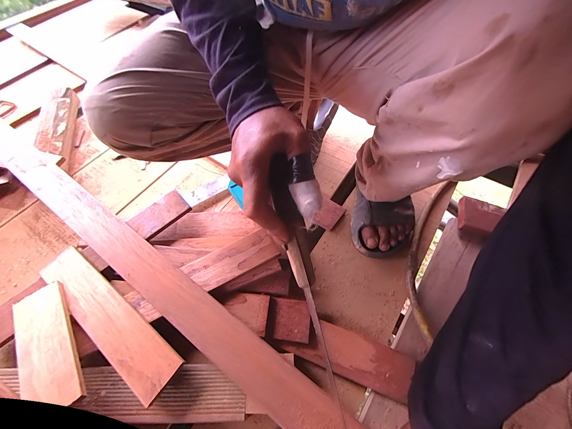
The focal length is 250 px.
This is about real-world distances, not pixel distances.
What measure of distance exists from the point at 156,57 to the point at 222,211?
12.51 inches

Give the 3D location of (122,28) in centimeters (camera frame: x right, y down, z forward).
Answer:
(-71.6, -81.6, 109.2)

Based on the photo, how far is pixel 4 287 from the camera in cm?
49.3

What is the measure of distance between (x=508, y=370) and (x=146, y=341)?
430 mm

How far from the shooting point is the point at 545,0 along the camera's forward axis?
0.390 feet

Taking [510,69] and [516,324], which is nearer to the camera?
[510,69]

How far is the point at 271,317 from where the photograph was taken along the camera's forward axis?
415mm

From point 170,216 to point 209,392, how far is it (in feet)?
1.041

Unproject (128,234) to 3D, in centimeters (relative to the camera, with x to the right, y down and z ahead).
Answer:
(-28.4, 3.6, 44.7)

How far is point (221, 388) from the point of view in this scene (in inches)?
14.21

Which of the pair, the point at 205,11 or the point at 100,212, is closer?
the point at 205,11

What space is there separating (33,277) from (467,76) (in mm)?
745

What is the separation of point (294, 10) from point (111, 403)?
54.9 cm

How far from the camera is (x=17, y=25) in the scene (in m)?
1.089

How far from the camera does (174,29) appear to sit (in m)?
0.324

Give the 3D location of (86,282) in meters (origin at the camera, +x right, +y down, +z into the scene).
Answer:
(-0.344, 0.117, 0.428)

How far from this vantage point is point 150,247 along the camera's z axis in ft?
1.440

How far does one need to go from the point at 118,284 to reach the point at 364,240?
0.471 metres

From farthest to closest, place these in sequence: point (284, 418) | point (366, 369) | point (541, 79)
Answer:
point (366, 369)
point (284, 418)
point (541, 79)

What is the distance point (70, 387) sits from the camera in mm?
321

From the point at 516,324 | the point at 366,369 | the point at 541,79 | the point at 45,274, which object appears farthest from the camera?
the point at 45,274

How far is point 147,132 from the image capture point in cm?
32.3

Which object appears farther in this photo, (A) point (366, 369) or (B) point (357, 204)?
(B) point (357, 204)
